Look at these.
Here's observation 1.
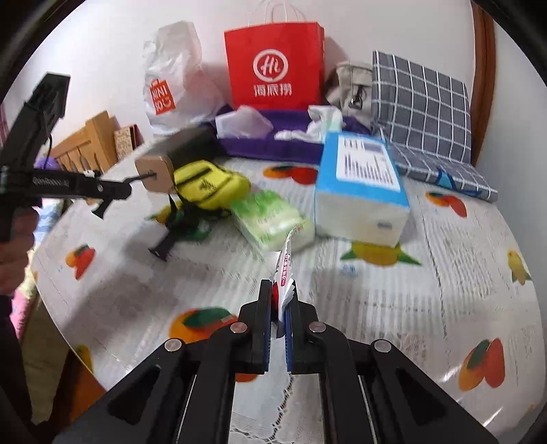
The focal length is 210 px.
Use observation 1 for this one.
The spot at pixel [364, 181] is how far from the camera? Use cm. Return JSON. {"estimate_cm": 17.7}
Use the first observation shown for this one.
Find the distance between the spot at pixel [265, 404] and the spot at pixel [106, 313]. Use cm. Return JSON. {"estimate_cm": 17.4}
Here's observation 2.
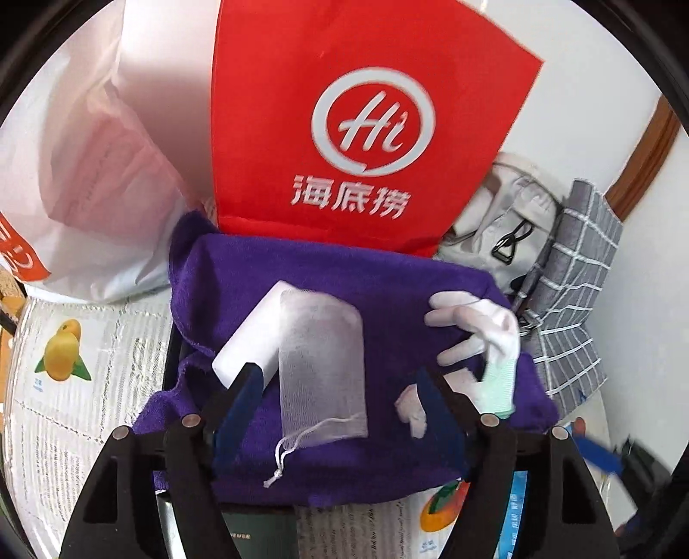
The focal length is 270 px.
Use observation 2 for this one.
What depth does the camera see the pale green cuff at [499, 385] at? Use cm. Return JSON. {"estimate_cm": 19.9}
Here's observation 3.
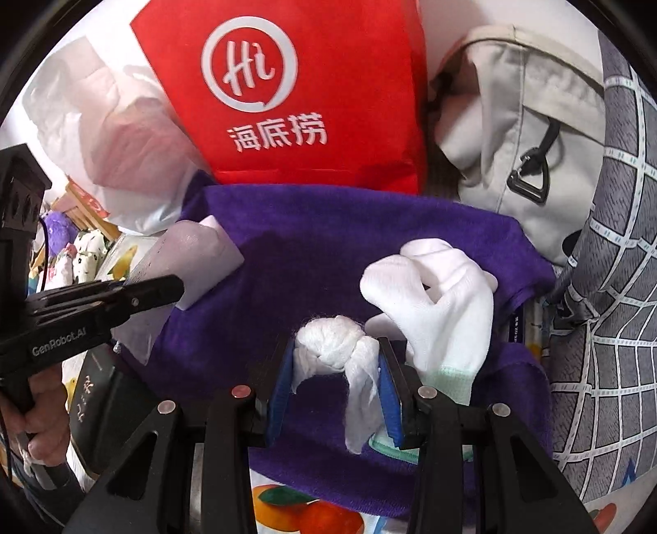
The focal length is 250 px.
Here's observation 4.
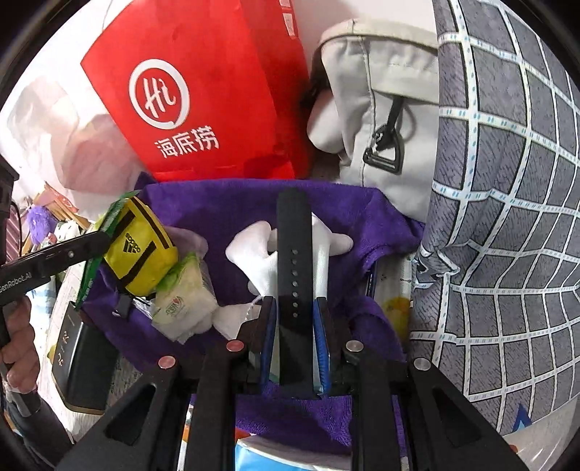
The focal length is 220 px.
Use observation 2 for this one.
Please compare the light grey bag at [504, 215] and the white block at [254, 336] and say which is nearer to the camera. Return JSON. {"estimate": "white block"}
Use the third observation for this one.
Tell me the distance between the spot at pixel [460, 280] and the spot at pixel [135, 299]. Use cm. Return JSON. {"estimate_cm": 17.6}
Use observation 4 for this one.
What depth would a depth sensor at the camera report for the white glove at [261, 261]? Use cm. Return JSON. {"estimate_cm": 12.8}
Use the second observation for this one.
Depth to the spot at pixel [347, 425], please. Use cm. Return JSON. {"estimate_cm": 17.3}
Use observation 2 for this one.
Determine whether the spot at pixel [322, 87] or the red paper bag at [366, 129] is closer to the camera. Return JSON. {"estimate": "spot at pixel [322, 87]"}
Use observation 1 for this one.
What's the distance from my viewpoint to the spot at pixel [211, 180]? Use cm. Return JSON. {"estimate_cm": 26.2}
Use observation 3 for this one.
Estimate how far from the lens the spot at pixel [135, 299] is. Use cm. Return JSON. {"estimate_cm": 11.8}
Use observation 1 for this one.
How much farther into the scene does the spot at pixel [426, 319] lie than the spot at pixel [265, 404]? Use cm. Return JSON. {"estimate_cm": 3.0}
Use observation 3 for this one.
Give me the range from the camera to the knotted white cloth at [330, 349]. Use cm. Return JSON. {"estimate_cm": 10.7}
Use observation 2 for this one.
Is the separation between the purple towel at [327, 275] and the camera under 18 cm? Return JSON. {"estimate": false}
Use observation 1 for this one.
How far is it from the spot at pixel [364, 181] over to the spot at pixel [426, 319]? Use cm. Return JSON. {"estimate_cm": 13.7}
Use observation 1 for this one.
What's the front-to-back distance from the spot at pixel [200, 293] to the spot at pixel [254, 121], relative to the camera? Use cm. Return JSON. {"estimate_cm": 23.6}
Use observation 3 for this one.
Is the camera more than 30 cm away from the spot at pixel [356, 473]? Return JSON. {"estimate": false}
